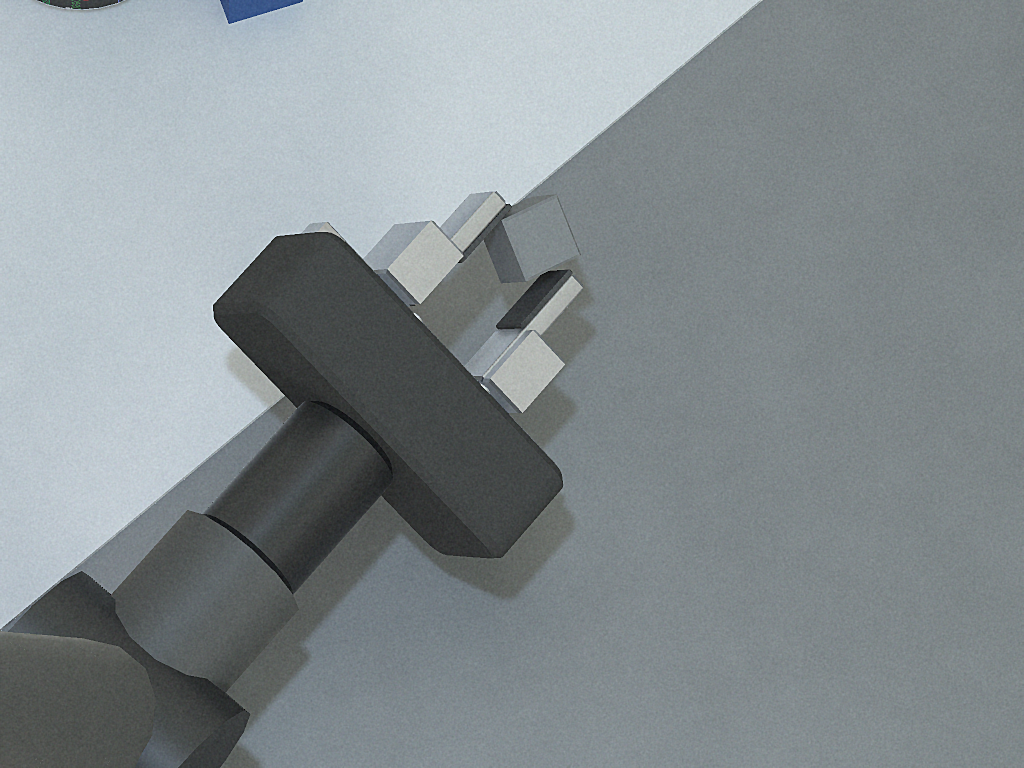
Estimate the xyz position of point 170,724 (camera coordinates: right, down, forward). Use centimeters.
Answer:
(-11.0, 10.9, 141.4)

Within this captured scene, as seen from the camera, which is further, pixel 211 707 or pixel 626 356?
pixel 626 356

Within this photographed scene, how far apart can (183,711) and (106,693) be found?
62 mm

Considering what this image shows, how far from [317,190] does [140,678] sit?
0.253 meters

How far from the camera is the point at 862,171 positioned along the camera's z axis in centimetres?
161.6

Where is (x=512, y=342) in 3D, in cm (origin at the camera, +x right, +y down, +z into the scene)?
(0.0, -1.4, 149.8)

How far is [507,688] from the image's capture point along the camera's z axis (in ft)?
5.060

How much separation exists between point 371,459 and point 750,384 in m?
0.181

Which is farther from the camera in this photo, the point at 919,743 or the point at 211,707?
the point at 919,743

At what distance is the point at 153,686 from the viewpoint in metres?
1.421

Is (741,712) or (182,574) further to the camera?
(741,712)

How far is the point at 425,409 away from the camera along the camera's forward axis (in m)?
1.465

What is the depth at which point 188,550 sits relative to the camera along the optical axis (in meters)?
1.445

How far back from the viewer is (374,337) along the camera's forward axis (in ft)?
4.782

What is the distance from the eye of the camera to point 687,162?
1.613 metres

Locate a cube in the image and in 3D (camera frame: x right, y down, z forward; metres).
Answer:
[531,240], at (0.007, -0.049, 1.500)

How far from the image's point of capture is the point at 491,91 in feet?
5.297

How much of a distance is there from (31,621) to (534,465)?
0.180 m
